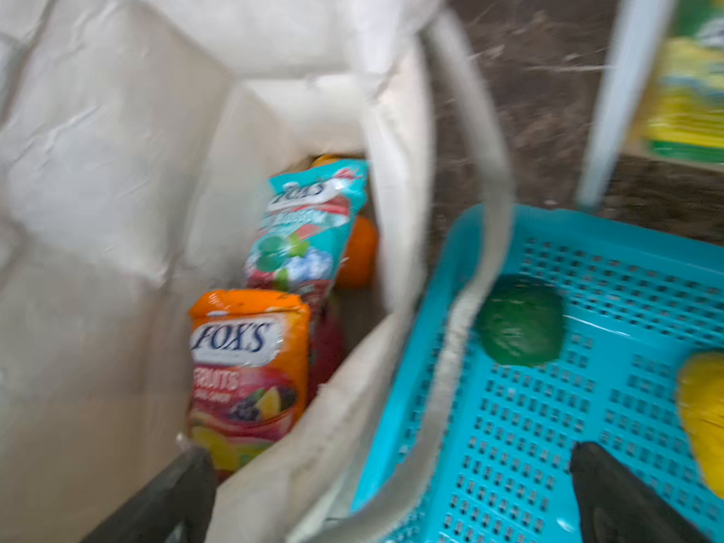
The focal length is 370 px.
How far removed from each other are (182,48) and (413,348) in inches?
9.31

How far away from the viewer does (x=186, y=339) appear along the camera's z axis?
1.038 ft

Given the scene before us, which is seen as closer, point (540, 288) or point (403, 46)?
point (403, 46)

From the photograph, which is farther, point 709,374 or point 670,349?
point 670,349

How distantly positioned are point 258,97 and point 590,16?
35.4cm

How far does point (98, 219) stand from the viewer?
0.251 m

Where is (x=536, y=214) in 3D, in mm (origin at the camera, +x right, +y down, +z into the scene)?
(116, -35, 232)

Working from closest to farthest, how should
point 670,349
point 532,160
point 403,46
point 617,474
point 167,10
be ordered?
point 617,474, point 403,46, point 167,10, point 670,349, point 532,160

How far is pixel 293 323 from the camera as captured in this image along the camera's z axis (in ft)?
0.828

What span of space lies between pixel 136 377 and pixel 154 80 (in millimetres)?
194

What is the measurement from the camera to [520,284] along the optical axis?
0.280 metres

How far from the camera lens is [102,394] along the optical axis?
268mm

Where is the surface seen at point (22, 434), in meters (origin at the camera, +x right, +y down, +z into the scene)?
(-0.191, 0.086, 0.230)

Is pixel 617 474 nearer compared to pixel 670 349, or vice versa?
pixel 617 474

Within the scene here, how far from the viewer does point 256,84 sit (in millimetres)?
290

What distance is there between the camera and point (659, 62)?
0.149 meters

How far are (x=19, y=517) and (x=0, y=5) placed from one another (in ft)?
0.825

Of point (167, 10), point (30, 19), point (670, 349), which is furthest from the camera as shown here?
point (670, 349)

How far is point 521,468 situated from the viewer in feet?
0.947

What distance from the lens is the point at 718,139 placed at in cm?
13.8

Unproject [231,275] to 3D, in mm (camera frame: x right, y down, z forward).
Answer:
(-114, 3, 338)

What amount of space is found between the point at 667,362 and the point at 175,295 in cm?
38.8
